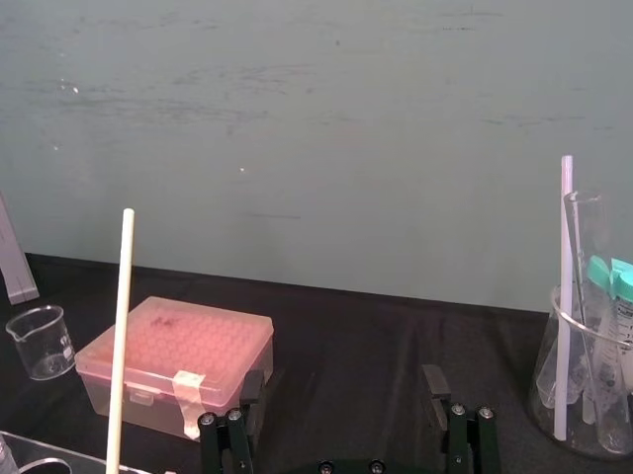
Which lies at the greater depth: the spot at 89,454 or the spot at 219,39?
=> spot at 219,39
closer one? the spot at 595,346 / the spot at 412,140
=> spot at 595,346
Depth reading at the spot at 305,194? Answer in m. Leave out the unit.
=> 0.706
